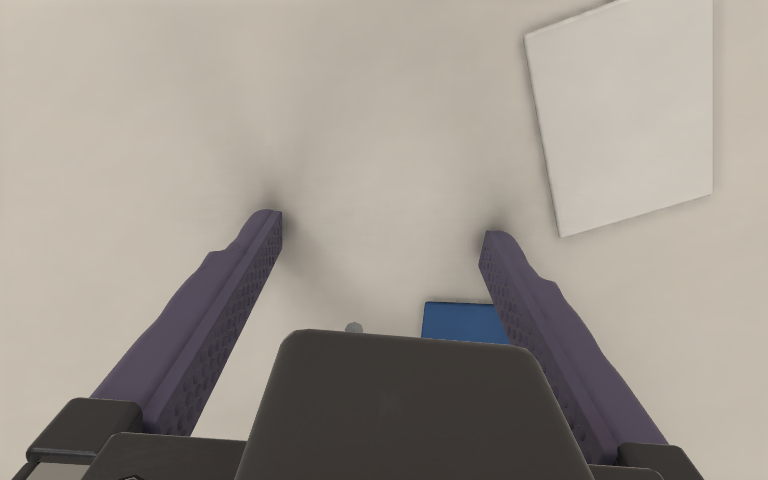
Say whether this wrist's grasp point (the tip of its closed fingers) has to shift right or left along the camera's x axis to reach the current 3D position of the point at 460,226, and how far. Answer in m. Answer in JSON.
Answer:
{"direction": "right", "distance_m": 0.032}

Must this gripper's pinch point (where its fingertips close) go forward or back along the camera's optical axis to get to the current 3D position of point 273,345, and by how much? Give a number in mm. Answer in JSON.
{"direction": "forward", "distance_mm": 30}

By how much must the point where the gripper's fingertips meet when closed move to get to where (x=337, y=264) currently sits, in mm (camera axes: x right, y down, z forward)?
(-20, 11, 10)

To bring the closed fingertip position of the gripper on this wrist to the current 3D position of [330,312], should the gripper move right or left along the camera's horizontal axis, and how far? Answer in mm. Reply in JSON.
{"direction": "left", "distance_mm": 24}

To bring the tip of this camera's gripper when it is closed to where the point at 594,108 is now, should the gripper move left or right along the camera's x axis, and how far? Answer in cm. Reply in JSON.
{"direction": "right", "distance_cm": 7.5}

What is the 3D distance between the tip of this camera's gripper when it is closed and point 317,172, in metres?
0.037

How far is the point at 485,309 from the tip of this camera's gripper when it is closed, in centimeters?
5.8

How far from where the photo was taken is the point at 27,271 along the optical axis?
180 mm

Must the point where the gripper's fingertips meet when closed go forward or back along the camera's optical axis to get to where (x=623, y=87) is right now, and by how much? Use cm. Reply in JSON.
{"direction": "back", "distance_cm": 2.5}

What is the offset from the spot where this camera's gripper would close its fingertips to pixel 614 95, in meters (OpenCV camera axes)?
(0.081, -0.050, -0.023)

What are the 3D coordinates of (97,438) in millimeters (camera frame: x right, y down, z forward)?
(-45, 31, 66)

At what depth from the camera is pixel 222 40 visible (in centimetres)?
14.1

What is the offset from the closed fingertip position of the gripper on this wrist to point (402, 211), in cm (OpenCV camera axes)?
(0.8, -1.1, -0.1)

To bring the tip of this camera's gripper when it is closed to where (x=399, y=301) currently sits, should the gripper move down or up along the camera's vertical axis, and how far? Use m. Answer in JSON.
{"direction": "down", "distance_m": 0.028}

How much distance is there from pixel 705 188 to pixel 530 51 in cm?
8.9

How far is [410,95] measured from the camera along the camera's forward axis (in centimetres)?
14.8

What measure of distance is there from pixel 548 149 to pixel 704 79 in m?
0.055

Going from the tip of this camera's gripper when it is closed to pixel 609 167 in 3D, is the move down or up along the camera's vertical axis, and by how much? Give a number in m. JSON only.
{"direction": "up", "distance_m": 0.027}

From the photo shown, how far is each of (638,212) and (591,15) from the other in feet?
0.252

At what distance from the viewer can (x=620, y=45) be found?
138 mm
